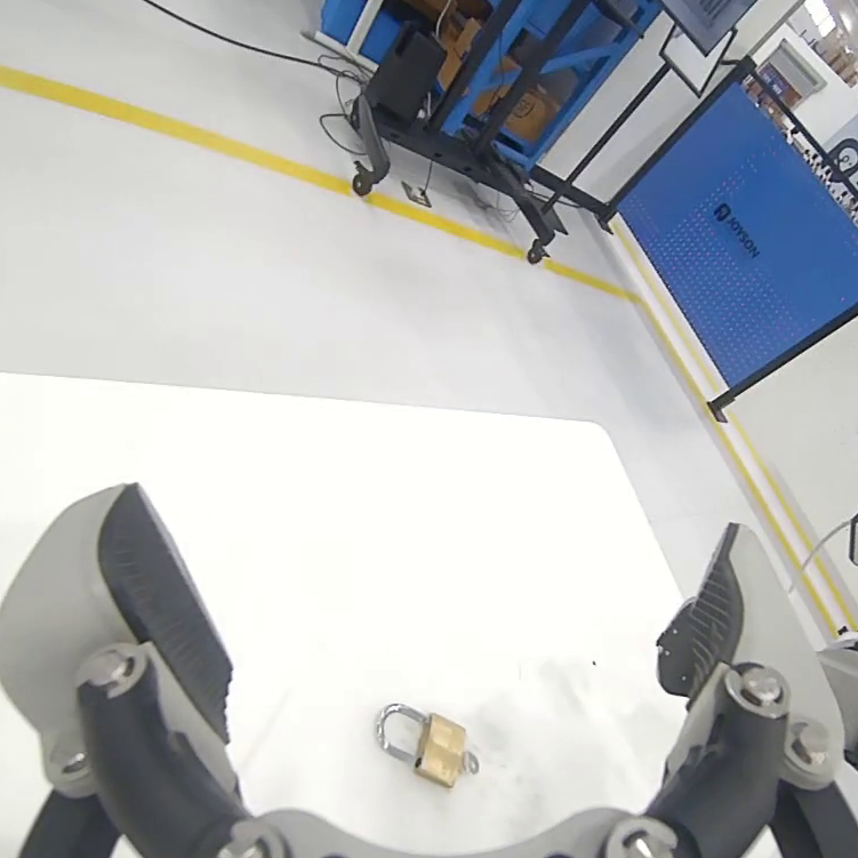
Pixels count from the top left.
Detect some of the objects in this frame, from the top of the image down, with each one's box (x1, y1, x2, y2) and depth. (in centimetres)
1. cardboard box: [439, 16, 561, 143]; 258.9 cm
2. brass padlock: [376, 704, 479, 788]; 41.2 cm

